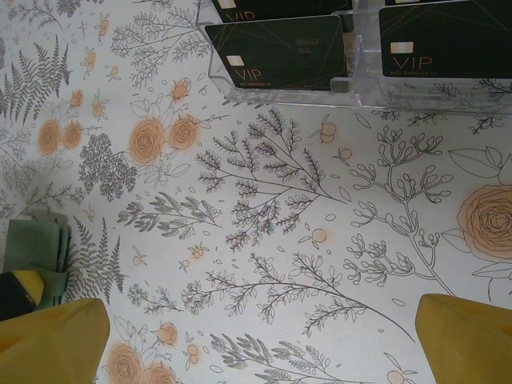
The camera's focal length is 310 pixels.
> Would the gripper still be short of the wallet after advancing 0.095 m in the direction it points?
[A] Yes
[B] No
A
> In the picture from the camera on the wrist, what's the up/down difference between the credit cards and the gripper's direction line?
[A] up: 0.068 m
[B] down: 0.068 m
A
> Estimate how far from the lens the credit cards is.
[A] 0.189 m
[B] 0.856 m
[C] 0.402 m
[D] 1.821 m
A
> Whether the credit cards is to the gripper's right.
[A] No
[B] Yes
B
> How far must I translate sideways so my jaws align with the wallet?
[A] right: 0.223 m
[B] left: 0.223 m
B
